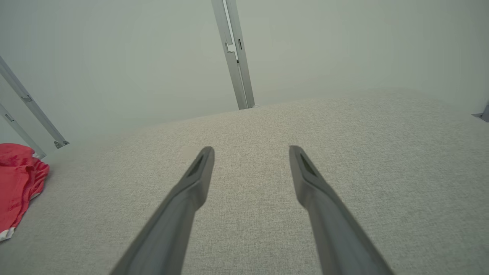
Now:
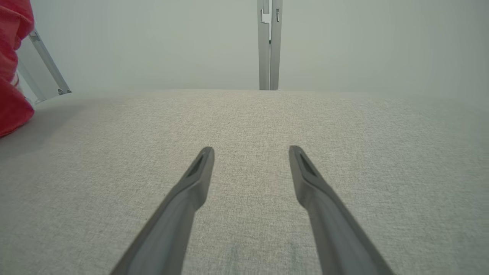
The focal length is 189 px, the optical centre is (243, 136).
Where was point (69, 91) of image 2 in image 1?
[66, 141]
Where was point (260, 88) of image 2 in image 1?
[239, 108]
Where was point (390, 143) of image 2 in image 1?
[332, 135]
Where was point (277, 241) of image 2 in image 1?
[249, 221]
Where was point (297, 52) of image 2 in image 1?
[263, 71]
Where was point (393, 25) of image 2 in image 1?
[336, 34]
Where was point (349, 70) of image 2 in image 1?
[311, 77]
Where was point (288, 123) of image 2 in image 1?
[255, 135]
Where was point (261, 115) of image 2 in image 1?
[234, 133]
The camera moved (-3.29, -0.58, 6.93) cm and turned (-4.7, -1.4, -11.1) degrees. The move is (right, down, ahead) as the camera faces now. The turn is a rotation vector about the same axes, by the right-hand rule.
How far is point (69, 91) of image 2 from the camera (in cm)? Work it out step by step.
Same point in image 1: (66, 141)
Lens distortion: too large to triangulate
Estimated depth ≈ 84.6 cm
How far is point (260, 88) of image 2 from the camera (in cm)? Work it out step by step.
Same point in image 1: (239, 108)
Lens distortion: small
Corrected for the turn = (239, 108) rotated by (4.7, 1.4, 11.1) degrees = (251, 92)
Disparity in x = 251 - 260 = -9 px, too small to triangulate
Estimated depth ≈ 68.1 cm
